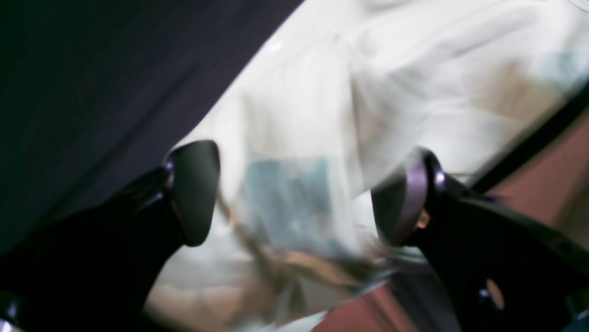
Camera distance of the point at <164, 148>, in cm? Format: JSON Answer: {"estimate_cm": 19.7}
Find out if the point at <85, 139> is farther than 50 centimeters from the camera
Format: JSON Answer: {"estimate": false}
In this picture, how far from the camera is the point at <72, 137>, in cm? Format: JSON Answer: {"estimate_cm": 18.9}
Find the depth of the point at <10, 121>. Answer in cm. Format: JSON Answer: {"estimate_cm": 18.3}
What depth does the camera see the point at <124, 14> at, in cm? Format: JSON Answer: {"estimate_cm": 17.0}
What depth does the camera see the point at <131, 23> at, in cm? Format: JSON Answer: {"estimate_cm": 17.2}
